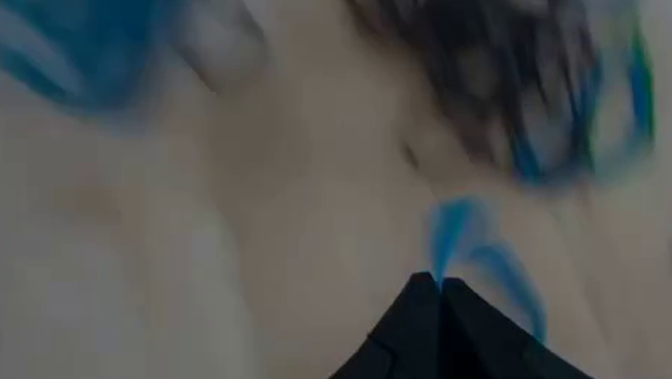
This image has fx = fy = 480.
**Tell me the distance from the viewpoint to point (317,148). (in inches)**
About 8.1 in.

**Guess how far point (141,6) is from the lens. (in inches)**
About 9.4 in.

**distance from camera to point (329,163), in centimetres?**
About 20.4 cm.

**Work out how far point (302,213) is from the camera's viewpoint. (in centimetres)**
About 19.8 cm.

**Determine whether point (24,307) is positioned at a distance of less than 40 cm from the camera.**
Yes.

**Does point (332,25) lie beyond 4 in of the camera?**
Yes.

